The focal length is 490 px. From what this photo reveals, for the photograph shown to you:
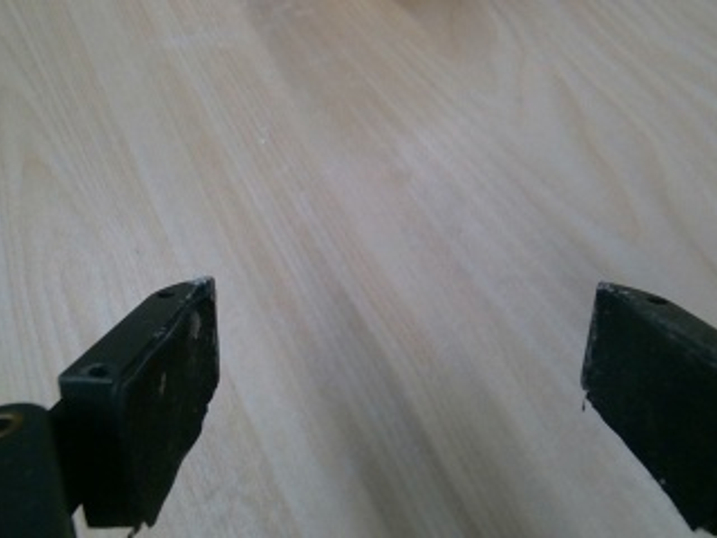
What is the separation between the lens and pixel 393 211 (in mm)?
166

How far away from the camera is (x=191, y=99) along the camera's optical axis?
19.2 cm

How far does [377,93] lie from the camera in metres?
0.18

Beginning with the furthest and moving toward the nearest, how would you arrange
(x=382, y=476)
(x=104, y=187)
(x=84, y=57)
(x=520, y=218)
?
1. (x=84, y=57)
2. (x=104, y=187)
3. (x=520, y=218)
4. (x=382, y=476)

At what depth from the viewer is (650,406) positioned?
3.06 inches

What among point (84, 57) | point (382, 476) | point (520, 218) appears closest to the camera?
point (382, 476)

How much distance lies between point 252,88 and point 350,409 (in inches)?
5.04

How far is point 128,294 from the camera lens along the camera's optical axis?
0.541 feet

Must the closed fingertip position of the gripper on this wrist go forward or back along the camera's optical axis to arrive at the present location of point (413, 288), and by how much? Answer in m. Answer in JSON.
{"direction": "forward", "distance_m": 0.043}

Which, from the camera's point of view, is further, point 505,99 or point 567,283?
point 505,99

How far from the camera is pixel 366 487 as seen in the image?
137mm

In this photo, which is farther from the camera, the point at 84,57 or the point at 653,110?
the point at 84,57

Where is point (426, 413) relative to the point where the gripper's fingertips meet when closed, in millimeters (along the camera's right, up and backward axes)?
(12, -36, -29)

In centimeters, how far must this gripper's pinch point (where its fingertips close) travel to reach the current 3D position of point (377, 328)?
4.1

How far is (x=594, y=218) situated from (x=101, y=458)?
0.15 meters

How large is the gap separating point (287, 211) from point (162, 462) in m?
0.11

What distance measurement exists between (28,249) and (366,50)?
148 mm

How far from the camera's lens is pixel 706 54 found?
0.18 metres

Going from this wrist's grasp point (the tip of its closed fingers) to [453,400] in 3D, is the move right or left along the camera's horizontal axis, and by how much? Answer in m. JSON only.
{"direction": "right", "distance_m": 0.020}

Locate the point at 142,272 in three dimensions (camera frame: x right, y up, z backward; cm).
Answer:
(-7.5, -0.1, -16.7)

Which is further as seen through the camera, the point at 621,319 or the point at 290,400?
the point at 290,400

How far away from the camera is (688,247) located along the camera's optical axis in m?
0.15

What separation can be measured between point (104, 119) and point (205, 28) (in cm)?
5.8

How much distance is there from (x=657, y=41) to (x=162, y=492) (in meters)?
0.21

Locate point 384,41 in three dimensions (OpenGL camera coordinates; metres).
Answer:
(0.010, 0.090, -0.192)

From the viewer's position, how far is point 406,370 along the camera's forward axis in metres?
0.15

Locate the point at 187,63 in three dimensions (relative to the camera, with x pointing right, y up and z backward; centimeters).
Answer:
(-7.1, 8.5, -19.9)
